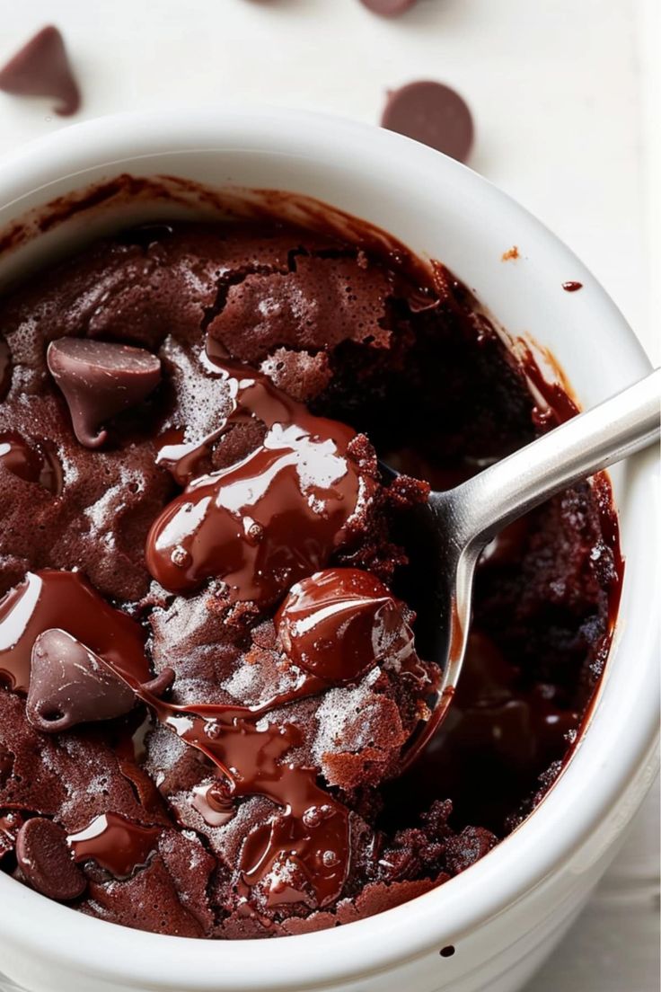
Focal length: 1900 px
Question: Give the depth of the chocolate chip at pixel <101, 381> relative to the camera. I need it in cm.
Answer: 20.4 cm, roughly.

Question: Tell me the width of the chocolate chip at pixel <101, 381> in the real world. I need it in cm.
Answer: Approximately 1.1 cm.

